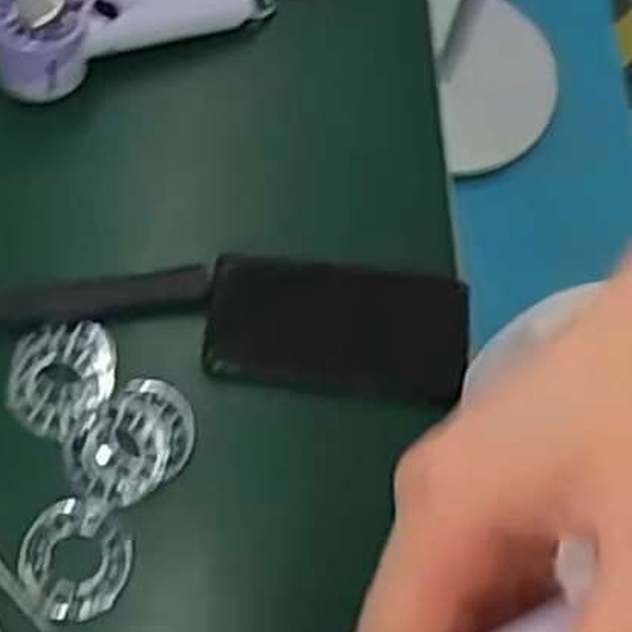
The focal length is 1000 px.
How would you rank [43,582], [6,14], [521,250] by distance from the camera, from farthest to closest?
[521,250], [6,14], [43,582]

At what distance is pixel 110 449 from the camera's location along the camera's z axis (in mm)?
582

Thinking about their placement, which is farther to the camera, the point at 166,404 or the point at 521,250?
the point at 521,250

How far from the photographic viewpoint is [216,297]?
0.602 metres

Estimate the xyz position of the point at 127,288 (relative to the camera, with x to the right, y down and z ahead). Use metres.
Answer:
(-0.115, -0.017, 0.607)

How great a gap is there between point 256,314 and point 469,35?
1.096m

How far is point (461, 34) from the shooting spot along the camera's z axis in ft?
5.117

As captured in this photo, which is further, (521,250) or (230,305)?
(521,250)

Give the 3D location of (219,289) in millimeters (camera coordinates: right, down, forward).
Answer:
(-59, -16, 604)

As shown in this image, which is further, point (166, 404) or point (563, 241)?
point (563, 241)

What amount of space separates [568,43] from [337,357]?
118.0cm

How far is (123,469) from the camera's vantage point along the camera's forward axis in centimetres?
58.0

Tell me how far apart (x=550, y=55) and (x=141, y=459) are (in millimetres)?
1244

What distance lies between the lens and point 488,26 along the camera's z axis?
5.175ft

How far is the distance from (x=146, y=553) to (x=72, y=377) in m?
0.109

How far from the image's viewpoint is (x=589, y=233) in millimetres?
1509

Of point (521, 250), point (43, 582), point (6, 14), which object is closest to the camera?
point (43, 582)

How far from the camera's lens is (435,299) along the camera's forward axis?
0.623 meters

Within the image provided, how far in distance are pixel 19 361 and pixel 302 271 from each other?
0.177m

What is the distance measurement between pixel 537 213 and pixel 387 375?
0.950 meters

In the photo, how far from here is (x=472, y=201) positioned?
4.878 feet

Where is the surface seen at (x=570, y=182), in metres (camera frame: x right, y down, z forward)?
(0.381, -0.202, 1.513)

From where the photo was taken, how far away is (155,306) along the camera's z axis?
0.614 meters
